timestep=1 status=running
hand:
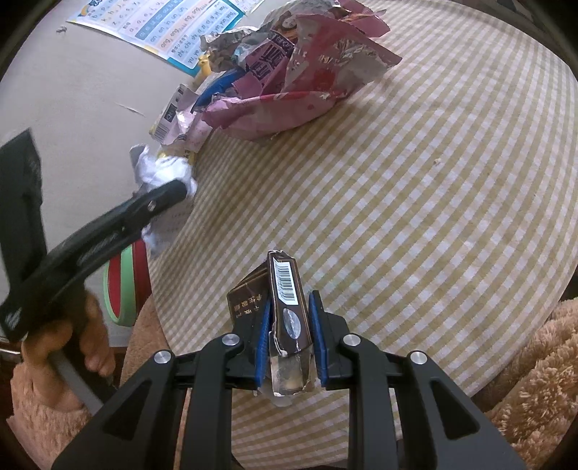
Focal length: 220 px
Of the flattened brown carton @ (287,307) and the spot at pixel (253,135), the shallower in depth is the flattened brown carton @ (287,307).
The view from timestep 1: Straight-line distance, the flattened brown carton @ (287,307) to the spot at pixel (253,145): 15.1 cm.
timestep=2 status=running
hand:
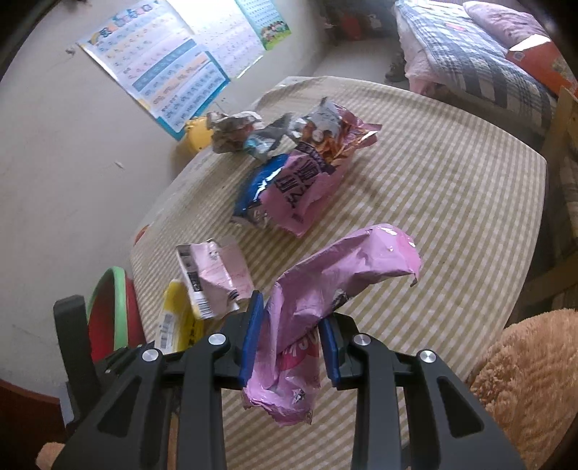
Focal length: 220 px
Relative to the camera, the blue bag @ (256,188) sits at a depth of 20.7 cm.
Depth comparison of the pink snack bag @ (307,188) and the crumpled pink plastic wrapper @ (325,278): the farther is the pink snack bag.
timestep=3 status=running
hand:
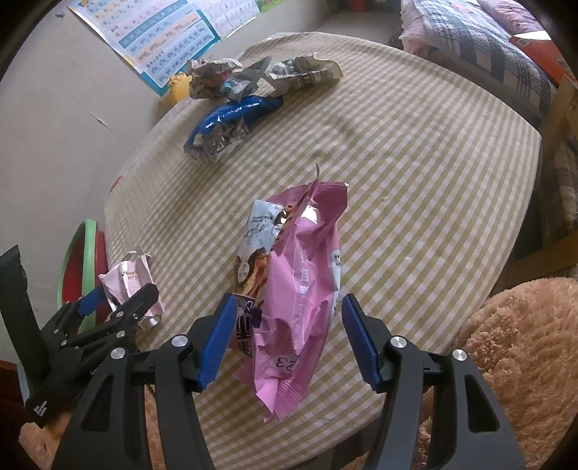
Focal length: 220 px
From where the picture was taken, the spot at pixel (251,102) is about 20.4 cm away.
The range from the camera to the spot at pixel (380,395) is 11.7 cm.
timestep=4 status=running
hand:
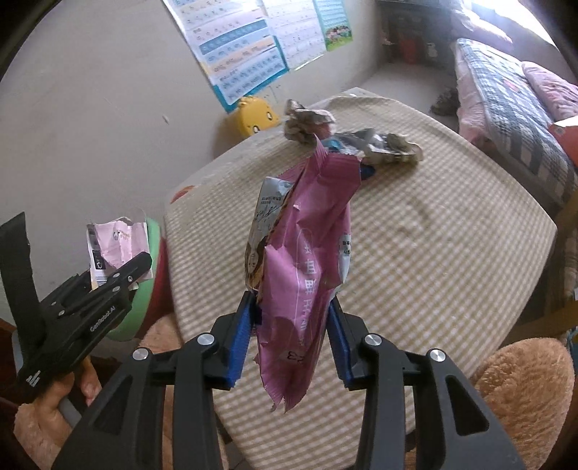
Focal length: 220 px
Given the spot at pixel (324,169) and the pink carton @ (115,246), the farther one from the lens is the pink carton @ (115,246).
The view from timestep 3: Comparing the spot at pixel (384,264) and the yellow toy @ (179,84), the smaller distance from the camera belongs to the spot at pixel (384,264).
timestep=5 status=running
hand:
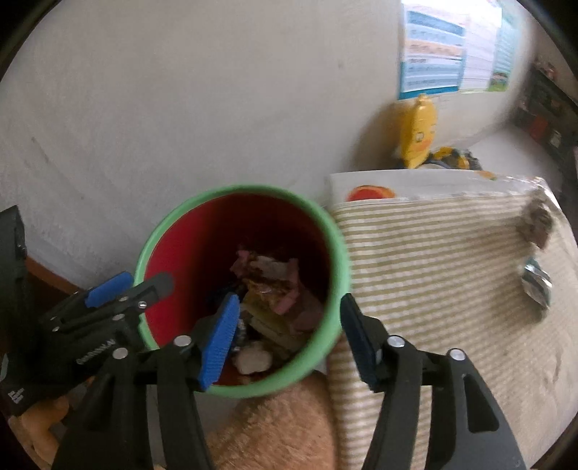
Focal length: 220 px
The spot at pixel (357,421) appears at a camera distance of 14.3 cm.
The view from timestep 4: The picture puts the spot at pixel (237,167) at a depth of 38.6 cm.
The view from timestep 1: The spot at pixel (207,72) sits 49.9 cm from the camera.
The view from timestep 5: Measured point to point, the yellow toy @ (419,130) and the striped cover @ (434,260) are 47.7 cm apart.
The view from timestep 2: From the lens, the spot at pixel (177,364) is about 6.6 cm away.
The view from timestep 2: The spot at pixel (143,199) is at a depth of 59.1 cm.
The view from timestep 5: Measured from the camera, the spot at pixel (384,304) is 19.5 cm away.
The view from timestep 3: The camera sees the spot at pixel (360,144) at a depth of 18.0 cm.
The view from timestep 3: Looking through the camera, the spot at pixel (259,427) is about 13.5 cm away.
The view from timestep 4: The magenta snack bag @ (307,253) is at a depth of 10.1 cm.
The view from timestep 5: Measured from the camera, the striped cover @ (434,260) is 20.6 cm away.
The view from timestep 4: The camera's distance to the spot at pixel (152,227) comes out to 32.6 cm.
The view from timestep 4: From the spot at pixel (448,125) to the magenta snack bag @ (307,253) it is 134.4 cm.
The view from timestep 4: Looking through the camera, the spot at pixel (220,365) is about 6.8 cm away.
